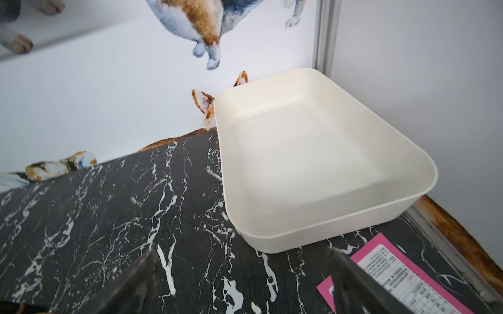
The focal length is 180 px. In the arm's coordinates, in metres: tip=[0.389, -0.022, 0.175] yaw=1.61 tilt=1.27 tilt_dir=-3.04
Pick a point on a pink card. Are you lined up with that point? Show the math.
Pink card: pixel (383, 262)
Where the gripper would land if it went straight down: (275, 309)
Gap right in the picture ~ 0.136 m
Gap up in the picture ~ 0.040 m
Picture right, in the arm's axes = (cos(yaw), sin(yaw)) = (cos(1.61), sin(1.61)) = (-0.039, 0.999)
Picture up, in the arm's axes = (-sin(yaw), cos(yaw)) = (-0.999, -0.039)
Move = gap right * picture right + gap up * picture up = 0.136 * (-0.039, 0.999) + 0.040 * (-0.999, -0.039) = (-0.045, 0.134) m
Goal = tip + move = (0.389, -0.022) + (-0.045, 0.134) = (0.344, 0.112) m
Distance to move = sqrt((-0.045)**2 + 0.134**2) = 0.141 m
Lined up (within 0.02 m)? 0.141 >= 0.02, so no
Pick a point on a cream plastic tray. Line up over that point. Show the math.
Cream plastic tray: pixel (323, 173)
Where the gripper would land if it went straight down: (275, 309)
Gap right in the picture ~ 0.107 m
Gap up in the picture ~ 0.173 m
Picture right, in the arm's axes = (cos(yaw), sin(yaw)) = (cos(1.61), sin(1.61)) = (-0.039, 0.999)
Picture up, in the arm's axes = (-sin(yaw), cos(yaw)) = (-0.999, -0.039)
Move = gap right * picture right + gap up * picture up = 0.107 * (-0.039, 0.999) + 0.173 * (-0.999, -0.039) = (-0.177, 0.100) m
Goal = tip + move = (0.389, -0.022) + (-0.177, 0.100) = (0.212, 0.078) m
Distance to move = sqrt((-0.177)**2 + 0.100**2) = 0.203 m
Lined up to begin with (within 0.02 m)? 0.203 >= 0.02, so no
